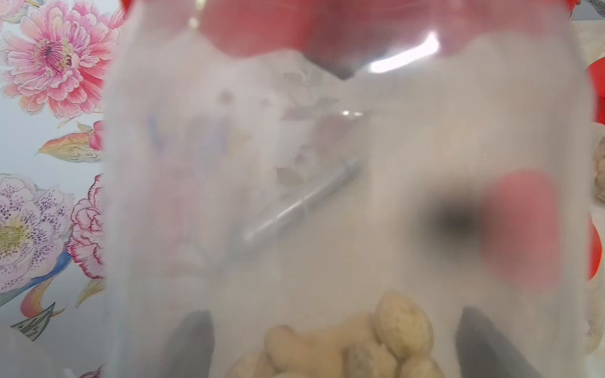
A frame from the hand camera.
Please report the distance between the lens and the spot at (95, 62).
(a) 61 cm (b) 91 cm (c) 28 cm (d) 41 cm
d
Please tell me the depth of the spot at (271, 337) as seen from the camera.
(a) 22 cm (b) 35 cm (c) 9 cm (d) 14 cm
c
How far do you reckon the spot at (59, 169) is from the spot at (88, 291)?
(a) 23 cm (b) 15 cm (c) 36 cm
b
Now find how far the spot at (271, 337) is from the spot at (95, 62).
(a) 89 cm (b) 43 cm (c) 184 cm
b
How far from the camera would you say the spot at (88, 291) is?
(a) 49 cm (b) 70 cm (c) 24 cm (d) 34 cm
a
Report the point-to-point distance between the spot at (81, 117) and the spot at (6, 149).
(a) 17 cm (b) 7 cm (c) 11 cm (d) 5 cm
b
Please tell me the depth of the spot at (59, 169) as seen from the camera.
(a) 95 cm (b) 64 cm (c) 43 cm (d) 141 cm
c
